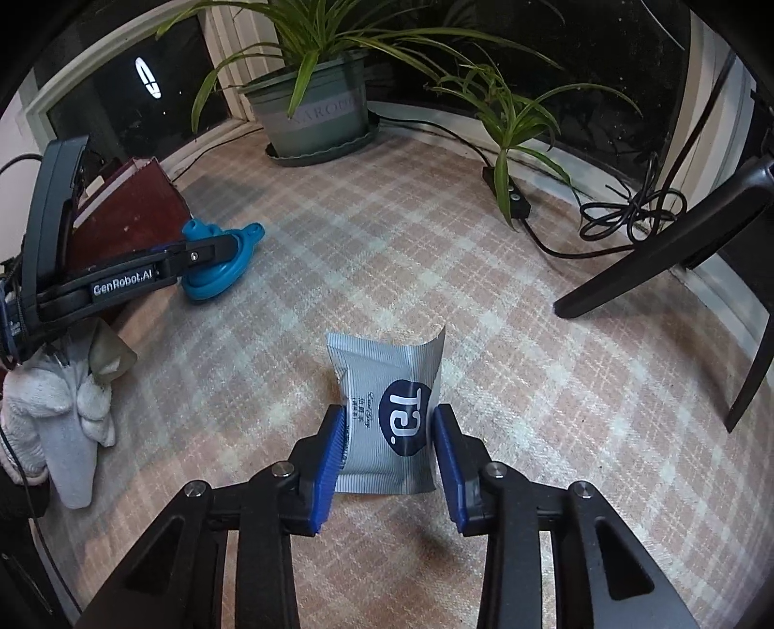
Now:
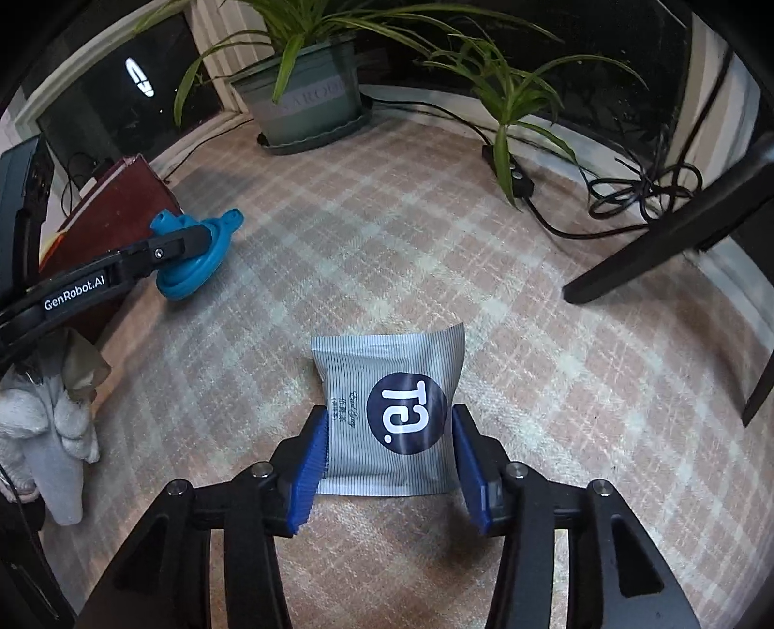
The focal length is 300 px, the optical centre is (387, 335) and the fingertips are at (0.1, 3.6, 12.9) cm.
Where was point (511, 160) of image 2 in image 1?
[509, 182]
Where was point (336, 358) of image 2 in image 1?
[357, 360]
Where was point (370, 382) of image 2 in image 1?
[382, 386]
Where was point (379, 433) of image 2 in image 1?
[387, 434]
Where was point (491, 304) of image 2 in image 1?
[488, 317]
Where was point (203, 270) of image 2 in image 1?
[228, 275]
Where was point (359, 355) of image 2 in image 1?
[375, 359]
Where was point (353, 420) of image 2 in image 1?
[368, 420]
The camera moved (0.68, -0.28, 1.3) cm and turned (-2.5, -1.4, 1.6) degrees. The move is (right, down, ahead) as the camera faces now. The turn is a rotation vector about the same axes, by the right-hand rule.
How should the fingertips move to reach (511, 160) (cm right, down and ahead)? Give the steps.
In image 1: (509, 182)
Lens distortion: too large to triangulate
Estimated depth ≈ 19.4 cm
Right of the camera ≈ 9.8 cm
Down from the camera ≈ -13.9 cm
From the fingertips = (right, down, depth) - fingertips = (9.8, -13.9, 19.4) - (0.1, 3.6, 12.9) = (9.7, -17.5, 6.5) cm
Would the fingertips close on that exact spot? no
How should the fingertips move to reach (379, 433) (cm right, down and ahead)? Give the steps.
In image 1: (387, 434)
Lens distortion: small
Without the rotation = (387, 434) rotated by (2.5, 1.4, -1.6) degrees = (397, 420)
Shift in x = 397 - 379 = 18 px
Pixels from centre = 397 - 387 = 10 px
Depth = (focal length × move right - pixels from centre × move ahead) / shift = (300 × 0.68 - 10 × 1.3) / 18 = (204 - 13) / 18 = 191 / 18 = 10.6 cm
Right of the camera = (x - centre x) × depth / focal length = (379 - 387) × 10.6 / 300 = -0.3 cm
Down from the camera = (y - centre y) × depth / focal length = (433 - 335) × 10.6 / 300 = 3.5 cm
From the fingertips = (right, down, depth) - fingertips = (-0.3, 3.5, 10.6) - (0.1, 3.6, 12.9) = (-0.4, -0.1, -2.3) cm
Would the fingertips close on that exact spot? yes
